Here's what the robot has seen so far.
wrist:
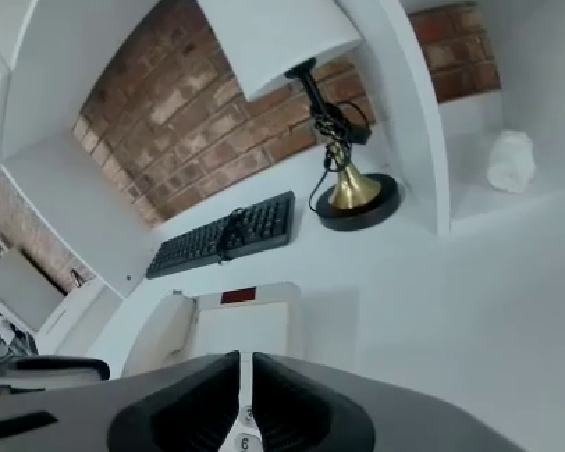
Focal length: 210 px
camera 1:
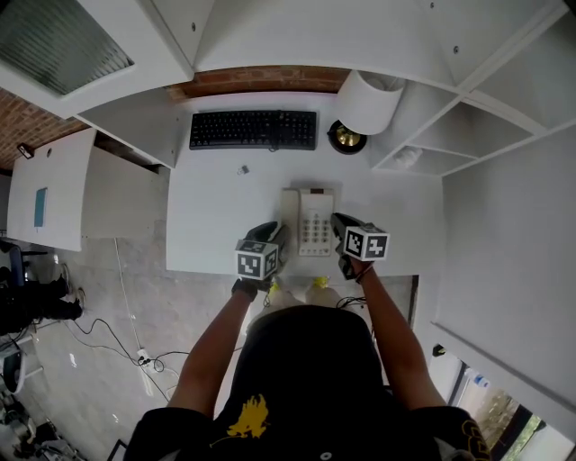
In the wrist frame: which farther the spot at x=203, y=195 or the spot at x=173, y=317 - the spot at x=203, y=195
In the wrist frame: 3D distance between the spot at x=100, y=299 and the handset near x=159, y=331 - 1012 millimeters
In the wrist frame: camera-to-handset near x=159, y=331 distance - 146 millimeters
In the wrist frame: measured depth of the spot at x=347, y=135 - 276 millimeters
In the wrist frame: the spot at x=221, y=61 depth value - 390 millimeters
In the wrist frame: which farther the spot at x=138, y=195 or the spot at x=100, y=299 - the spot at x=100, y=299
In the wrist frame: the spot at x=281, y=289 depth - 162 millimeters
